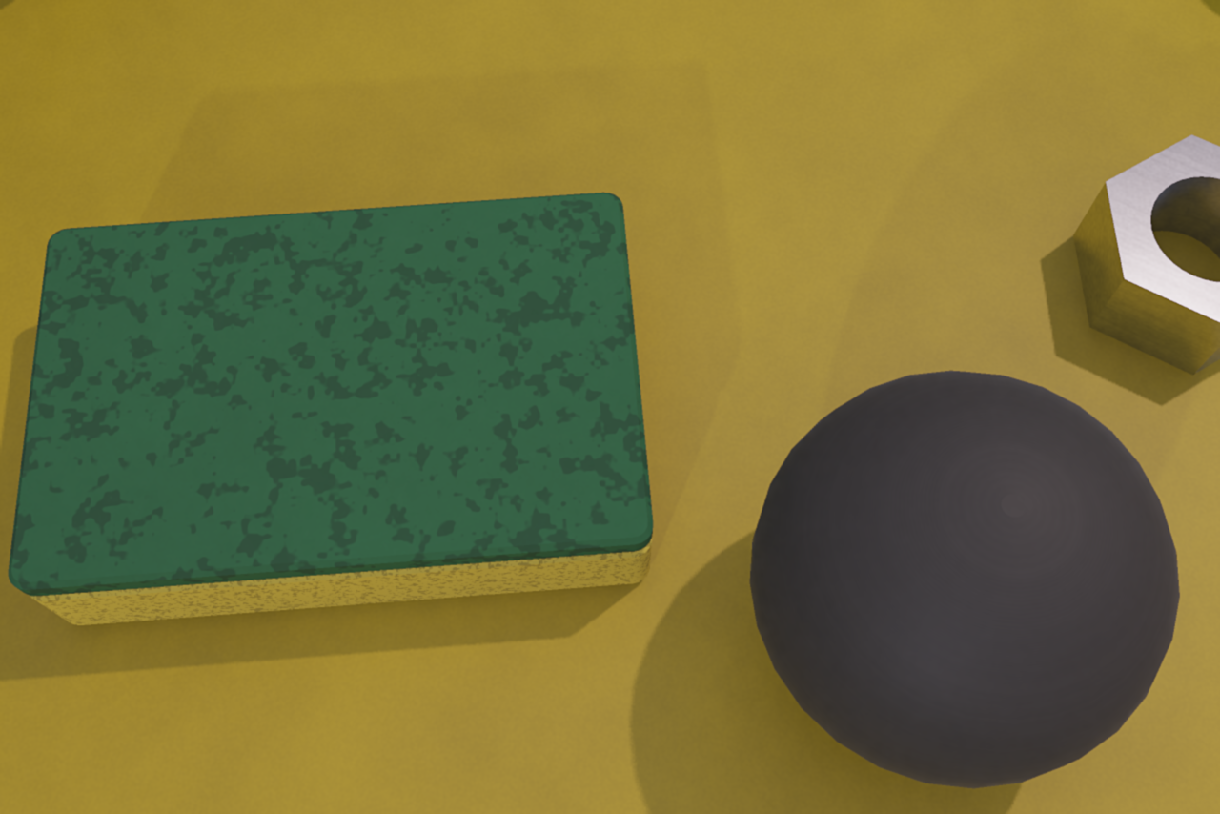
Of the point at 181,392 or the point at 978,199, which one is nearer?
the point at 181,392

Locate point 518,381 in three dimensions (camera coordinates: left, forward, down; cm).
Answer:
(1.7, 23.1, -0.5)

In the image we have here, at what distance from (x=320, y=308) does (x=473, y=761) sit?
8.7 centimetres

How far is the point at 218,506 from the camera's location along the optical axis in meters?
0.221

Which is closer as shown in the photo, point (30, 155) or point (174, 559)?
point (174, 559)

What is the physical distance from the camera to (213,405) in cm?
22.9

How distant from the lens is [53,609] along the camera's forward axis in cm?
22.8

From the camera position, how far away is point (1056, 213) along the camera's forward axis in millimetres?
276

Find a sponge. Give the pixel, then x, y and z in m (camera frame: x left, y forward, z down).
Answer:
[334, 411], at (0.049, 0.229, 0.001)

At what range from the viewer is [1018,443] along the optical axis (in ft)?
0.604

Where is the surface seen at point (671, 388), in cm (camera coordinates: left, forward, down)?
(-1.2, 26.0, -0.4)

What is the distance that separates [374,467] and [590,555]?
4.1cm

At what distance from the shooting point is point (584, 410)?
0.750 ft

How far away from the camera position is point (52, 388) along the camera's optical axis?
0.757ft

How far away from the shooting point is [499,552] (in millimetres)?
219

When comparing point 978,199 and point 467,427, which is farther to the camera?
point 978,199

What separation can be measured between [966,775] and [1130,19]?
0.193 metres

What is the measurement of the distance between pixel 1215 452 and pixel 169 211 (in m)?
0.223
